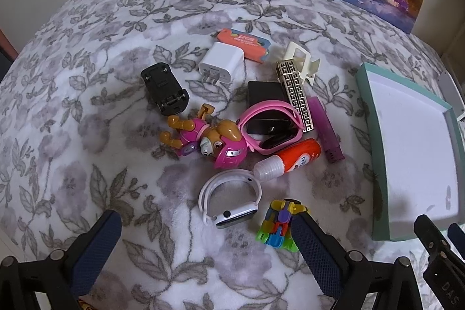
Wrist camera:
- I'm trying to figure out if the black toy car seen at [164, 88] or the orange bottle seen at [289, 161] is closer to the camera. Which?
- The orange bottle
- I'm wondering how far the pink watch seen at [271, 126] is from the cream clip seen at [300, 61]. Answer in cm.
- About 10.0 centimetres
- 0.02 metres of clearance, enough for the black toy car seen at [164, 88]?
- Nope
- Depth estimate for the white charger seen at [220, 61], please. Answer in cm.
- About 21.7 centimetres
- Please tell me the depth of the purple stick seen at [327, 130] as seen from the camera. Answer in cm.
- About 19.4 centimetres
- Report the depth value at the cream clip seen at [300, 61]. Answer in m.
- About 0.212 metres
